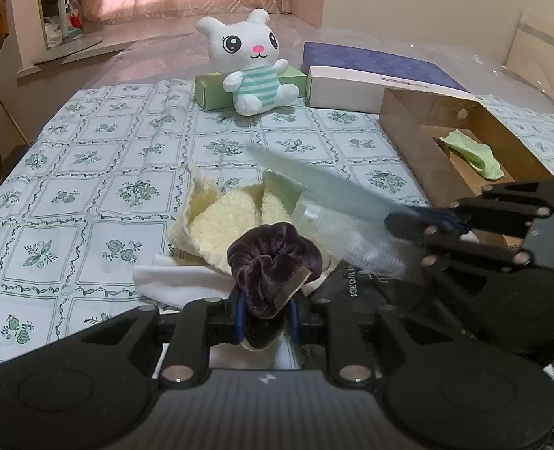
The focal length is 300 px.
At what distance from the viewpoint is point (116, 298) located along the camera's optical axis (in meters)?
0.220

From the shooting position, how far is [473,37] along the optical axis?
113.5cm

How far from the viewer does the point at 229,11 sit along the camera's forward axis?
1.546 m

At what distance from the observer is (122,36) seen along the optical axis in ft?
3.675

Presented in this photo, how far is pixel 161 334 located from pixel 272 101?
42.8cm

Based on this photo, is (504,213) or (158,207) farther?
(158,207)

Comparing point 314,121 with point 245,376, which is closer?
point 245,376

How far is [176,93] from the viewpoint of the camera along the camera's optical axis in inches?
19.93

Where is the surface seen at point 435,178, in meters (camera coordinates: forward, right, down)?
(0.318, 0.186, -0.053)

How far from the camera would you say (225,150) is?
0.381m

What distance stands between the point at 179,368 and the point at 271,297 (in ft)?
0.223

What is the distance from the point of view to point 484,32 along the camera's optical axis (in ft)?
3.637

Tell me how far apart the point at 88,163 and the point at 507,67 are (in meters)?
2.058

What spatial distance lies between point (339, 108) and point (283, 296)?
0.444 m

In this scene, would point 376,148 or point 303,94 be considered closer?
point 376,148

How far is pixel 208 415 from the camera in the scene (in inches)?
1.92

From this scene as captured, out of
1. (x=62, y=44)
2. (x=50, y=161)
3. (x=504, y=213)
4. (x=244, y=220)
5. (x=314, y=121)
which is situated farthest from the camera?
(x=62, y=44)

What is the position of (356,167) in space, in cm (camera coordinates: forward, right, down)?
(37.5, 10.2, -7.3)

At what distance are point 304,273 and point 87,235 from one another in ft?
0.781

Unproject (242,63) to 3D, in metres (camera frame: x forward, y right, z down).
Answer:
(0.397, -0.050, -0.237)

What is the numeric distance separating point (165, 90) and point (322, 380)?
1.934 ft

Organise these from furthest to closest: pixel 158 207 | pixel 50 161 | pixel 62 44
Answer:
1. pixel 62 44
2. pixel 50 161
3. pixel 158 207

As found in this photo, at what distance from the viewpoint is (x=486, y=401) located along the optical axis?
0.044 meters
